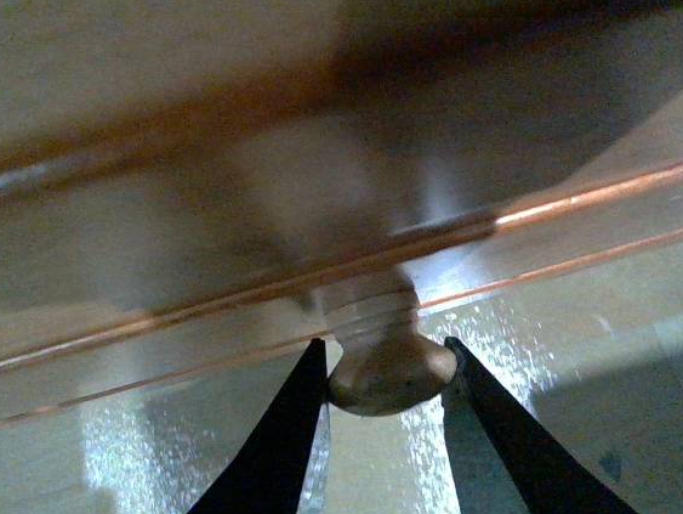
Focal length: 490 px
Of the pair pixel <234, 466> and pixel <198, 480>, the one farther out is pixel <198, 480>.
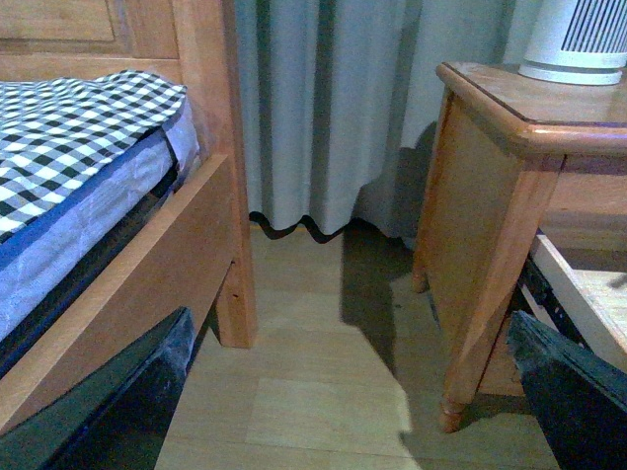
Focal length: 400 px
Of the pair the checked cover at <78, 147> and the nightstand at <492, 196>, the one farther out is the nightstand.
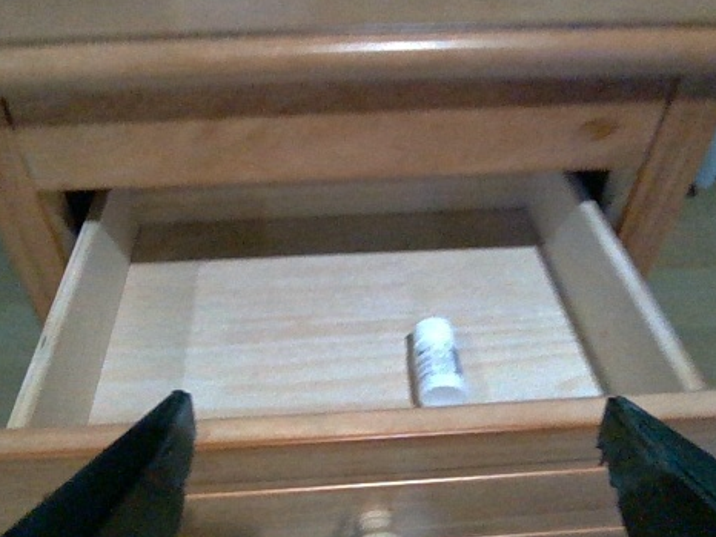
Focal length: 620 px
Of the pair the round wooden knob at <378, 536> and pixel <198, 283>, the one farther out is pixel <198, 283>.
